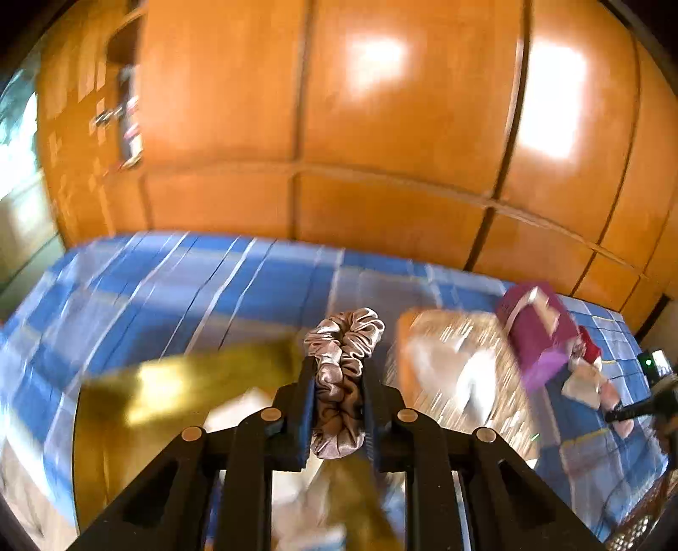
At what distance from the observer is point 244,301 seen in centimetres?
37.3

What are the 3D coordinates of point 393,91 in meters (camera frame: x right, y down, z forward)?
(0.093, -0.334, 0.323)

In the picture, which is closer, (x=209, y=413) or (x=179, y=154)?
(x=209, y=413)

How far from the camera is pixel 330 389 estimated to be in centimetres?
9.9

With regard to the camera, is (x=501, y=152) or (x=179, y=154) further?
(x=179, y=154)

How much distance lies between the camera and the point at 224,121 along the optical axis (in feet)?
1.21

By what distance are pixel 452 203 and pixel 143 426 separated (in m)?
0.59

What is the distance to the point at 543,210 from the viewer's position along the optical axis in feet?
1.33

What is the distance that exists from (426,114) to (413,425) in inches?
17.98

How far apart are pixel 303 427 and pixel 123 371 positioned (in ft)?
0.86

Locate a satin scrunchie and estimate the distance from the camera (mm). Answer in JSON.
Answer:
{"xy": [343, 372], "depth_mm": 104}

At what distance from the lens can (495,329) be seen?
0.23m

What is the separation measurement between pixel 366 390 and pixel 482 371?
11.0 cm

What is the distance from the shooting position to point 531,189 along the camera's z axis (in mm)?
385

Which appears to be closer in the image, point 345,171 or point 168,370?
point 168,370

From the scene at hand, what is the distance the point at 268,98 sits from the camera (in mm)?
344

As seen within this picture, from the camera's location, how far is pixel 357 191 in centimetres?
44.9

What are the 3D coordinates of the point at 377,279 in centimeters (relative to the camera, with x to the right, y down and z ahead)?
(7.0, -2.7, 44.3)
